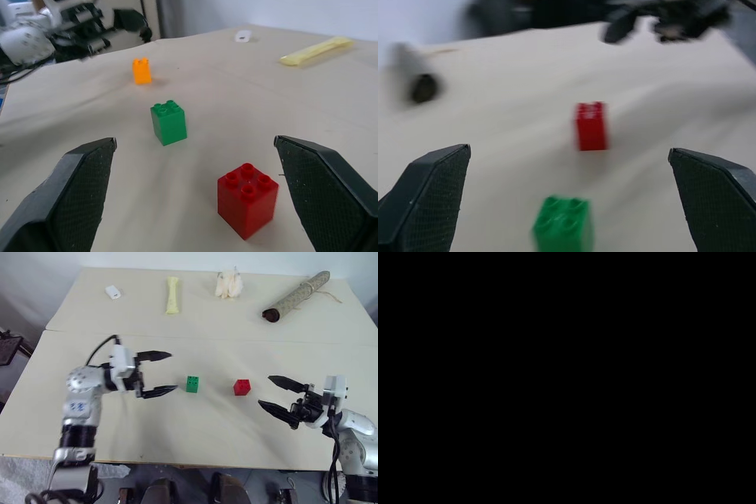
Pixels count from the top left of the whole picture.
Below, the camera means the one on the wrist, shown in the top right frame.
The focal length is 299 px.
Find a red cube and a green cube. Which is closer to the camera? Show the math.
Red cube: pixel (590, 127), depth ≈ 30.6 cm
Green cube: pixel (565, 233), depth ≈ 18.3 cm
Comparison: 18.3 < 30.6
Answer: green cube
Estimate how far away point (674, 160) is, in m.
0.10
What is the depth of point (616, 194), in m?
0.25
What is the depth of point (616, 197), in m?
0.25
